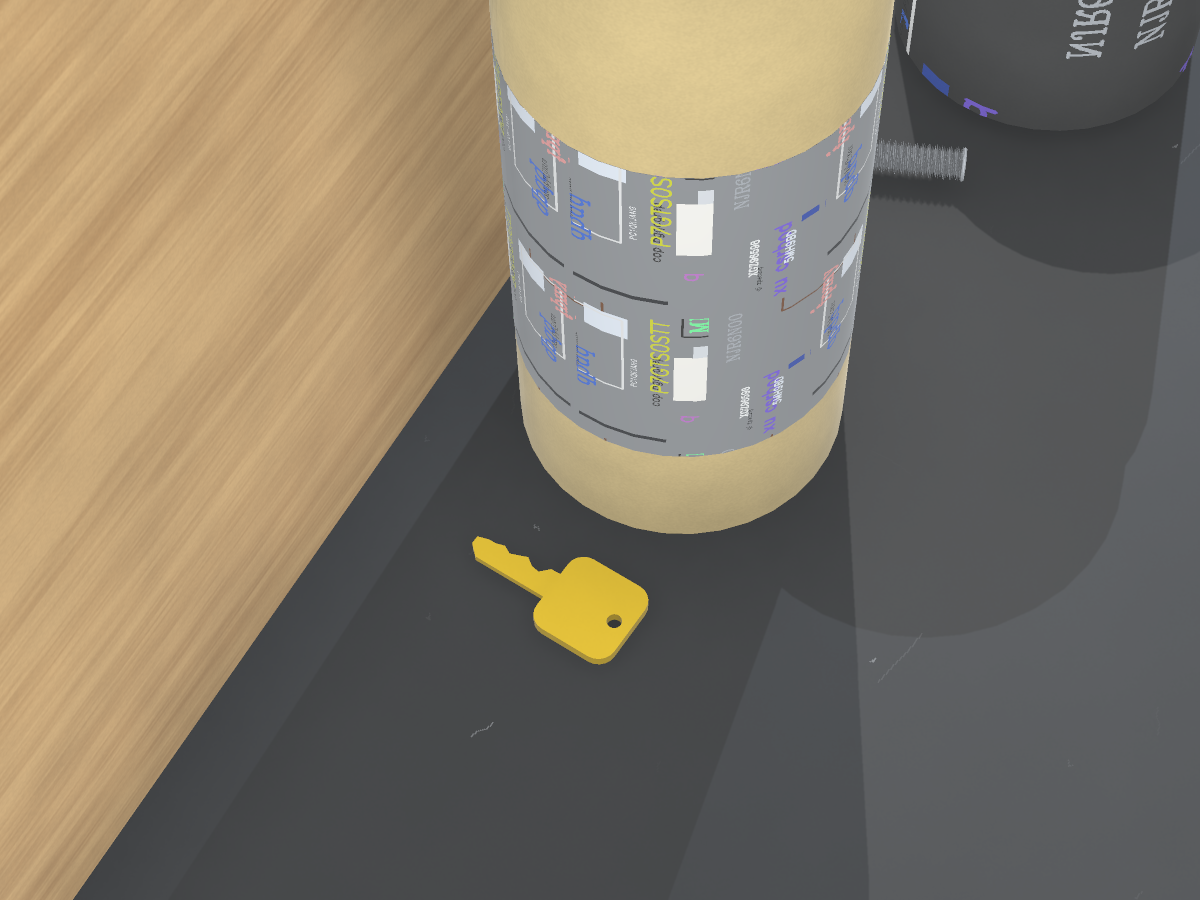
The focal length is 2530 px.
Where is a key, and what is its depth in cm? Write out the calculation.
Pixel: (573, 600)
Endpoints: (474, 540), (630, 633)
Size in pixels = √((630 - 474)² + (633 - 540)²) = 182 px
Physical size ≈ 4.9 cm
Depth = focal length × physical size / size in pixels = 2530 × 4.9 / 182 = 68.1 cm
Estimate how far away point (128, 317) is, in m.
0.513
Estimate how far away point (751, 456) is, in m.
0.640
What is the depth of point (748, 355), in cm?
59.8
